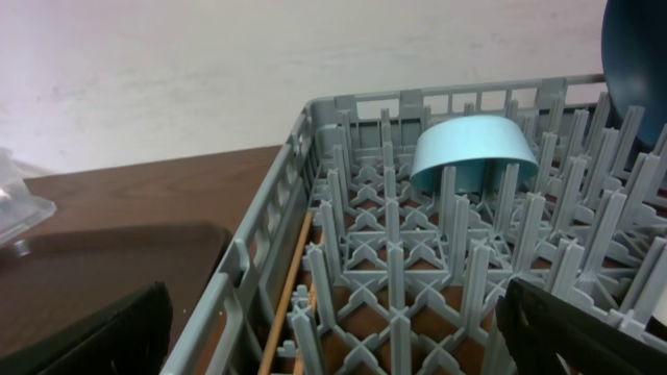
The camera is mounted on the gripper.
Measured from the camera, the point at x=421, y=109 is 19 in away.
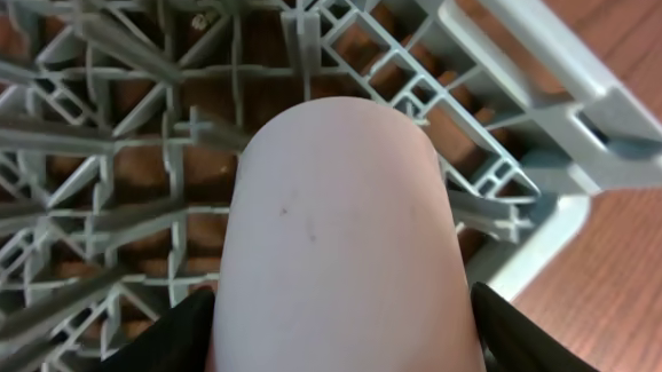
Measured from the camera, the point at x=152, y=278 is 8 in away.
